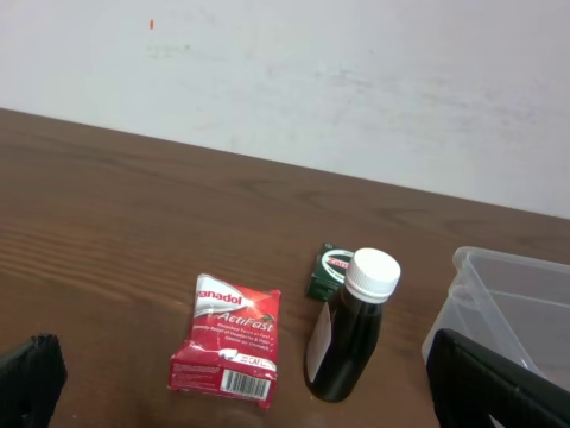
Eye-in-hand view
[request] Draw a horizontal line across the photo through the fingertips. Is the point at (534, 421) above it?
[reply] no
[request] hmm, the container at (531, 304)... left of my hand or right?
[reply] right
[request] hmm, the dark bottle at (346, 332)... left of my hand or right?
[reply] right
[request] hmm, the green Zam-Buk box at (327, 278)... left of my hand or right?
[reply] right
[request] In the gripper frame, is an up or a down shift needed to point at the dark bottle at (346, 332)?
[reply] down
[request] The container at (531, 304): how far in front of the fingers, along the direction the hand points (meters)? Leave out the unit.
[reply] 0.155
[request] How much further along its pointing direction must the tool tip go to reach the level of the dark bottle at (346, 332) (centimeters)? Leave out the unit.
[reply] 11.3
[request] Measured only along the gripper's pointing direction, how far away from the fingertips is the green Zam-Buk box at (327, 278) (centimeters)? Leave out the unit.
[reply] 22.0
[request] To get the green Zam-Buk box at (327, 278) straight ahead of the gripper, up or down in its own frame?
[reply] down
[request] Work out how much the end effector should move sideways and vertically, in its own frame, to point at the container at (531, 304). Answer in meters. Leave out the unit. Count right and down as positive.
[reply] [0.219, 0.112]
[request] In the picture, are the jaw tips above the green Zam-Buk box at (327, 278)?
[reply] no
